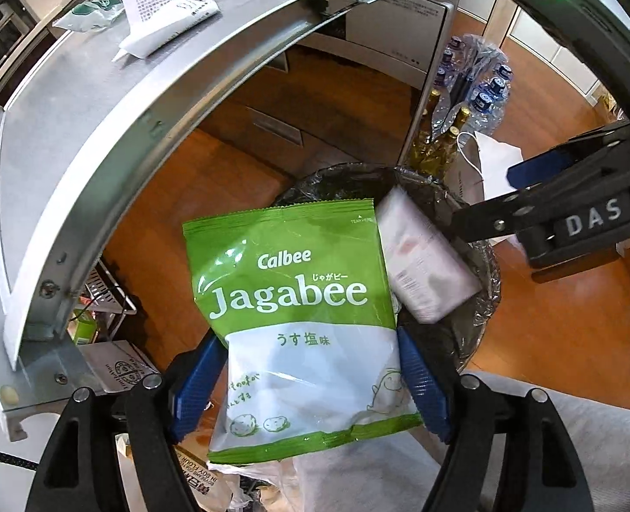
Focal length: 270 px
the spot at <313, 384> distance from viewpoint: 88 mm
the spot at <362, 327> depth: 105 mm
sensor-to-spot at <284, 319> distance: 100 mm
